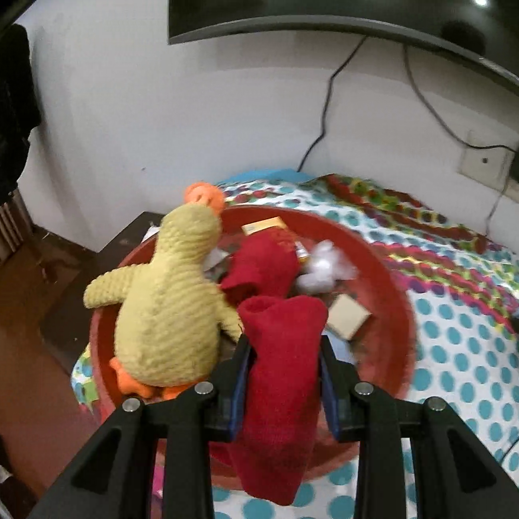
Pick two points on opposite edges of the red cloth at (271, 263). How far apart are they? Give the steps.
True span ≈ 6.3 cm
Opposite edges: (229, 271), (297, 259)
Apparent span = √((297 − 229)² + (271 − 259)²) = 69 px
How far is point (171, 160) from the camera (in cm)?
51.4
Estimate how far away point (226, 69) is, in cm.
32.8
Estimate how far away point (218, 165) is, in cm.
48.9
